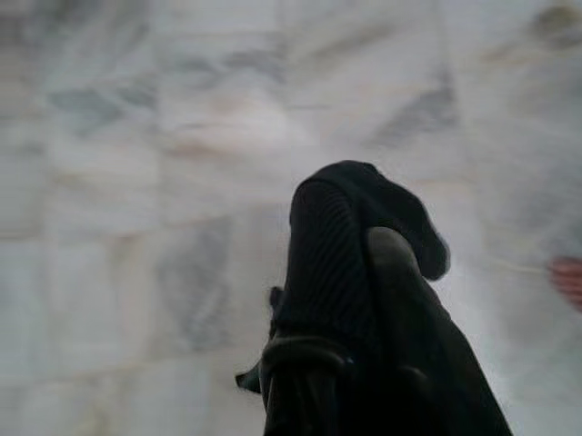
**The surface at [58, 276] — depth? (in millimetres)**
776 mm

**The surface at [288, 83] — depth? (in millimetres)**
792 mm

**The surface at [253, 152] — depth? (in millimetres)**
776 mm

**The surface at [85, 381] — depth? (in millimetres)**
744 mm

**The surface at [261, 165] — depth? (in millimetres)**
769 mm

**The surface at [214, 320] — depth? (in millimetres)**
719 mm

